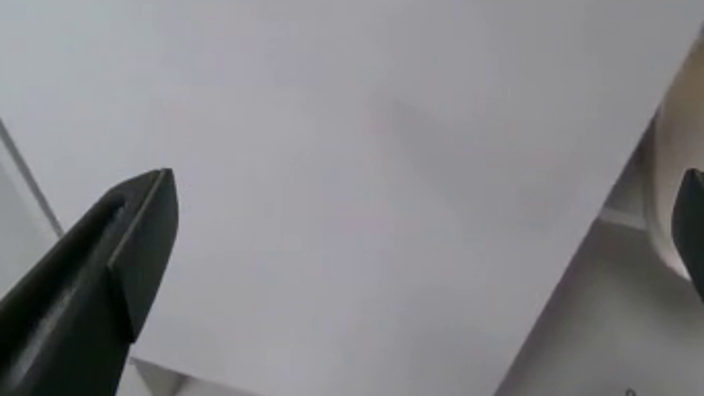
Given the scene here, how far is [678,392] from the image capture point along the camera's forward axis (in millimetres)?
507

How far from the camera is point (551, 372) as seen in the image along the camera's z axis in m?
0.523

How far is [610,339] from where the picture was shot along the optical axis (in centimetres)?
53.7

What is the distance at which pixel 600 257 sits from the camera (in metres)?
0.581

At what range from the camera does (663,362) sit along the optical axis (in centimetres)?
52.5

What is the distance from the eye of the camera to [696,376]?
0.515 meters

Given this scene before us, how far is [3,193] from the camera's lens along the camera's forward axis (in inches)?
32.00

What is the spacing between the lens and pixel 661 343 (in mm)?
533

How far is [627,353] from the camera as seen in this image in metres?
0.529
